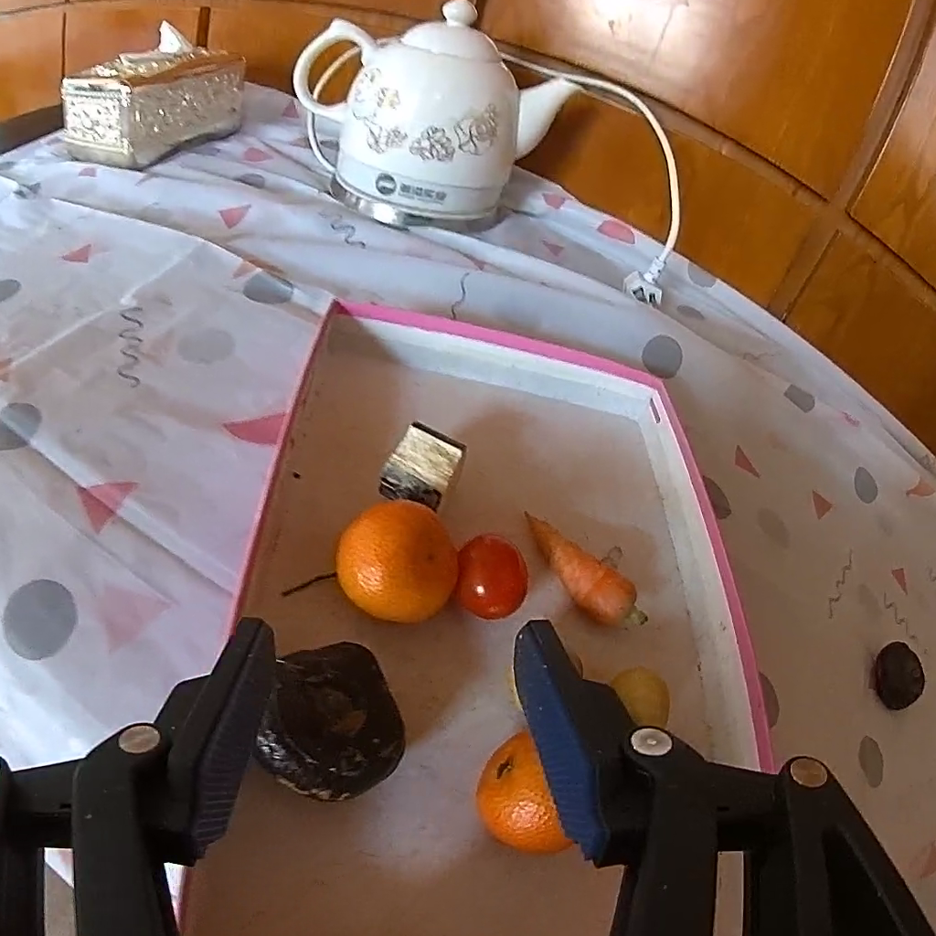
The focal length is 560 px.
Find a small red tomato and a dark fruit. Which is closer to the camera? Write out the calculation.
Small red tomato: pixel (490, 565), depth ≈ 18.6 cm
Dark fruit: pixel (333, 734), depth ≈ 13.7 cm
Depths: 13.7 < 18.6
Closer: dark fruit
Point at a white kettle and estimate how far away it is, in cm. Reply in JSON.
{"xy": [434, 120], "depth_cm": 34.4}
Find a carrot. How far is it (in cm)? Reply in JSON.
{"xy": [587, 578], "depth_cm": 20.1}
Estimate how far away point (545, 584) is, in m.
0.213
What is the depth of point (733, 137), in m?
0.356
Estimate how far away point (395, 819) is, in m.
0.147
